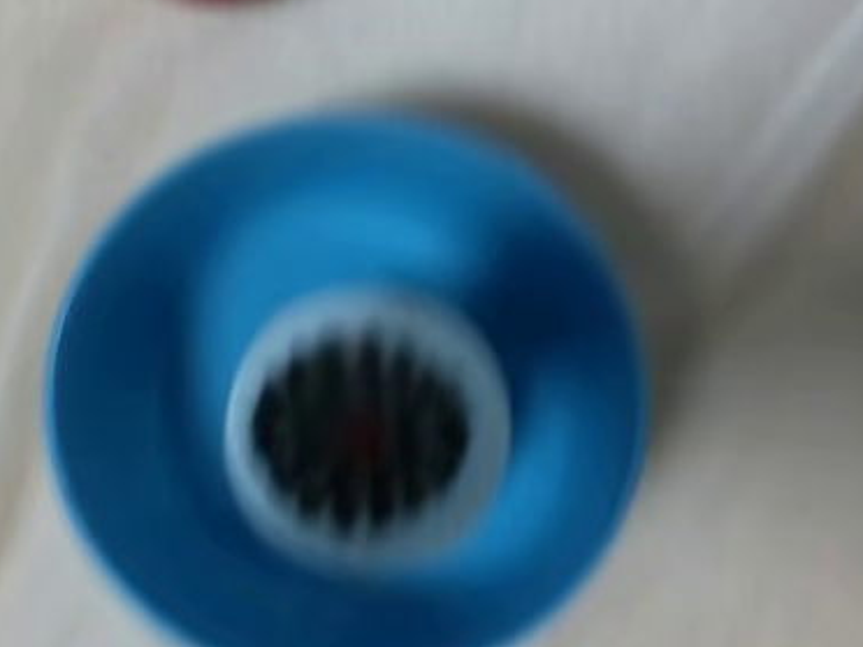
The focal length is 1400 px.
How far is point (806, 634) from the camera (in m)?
0.311
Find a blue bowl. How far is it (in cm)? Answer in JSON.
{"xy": [291, 212], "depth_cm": 30.0}
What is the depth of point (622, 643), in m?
0.310
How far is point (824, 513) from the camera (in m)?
0.312
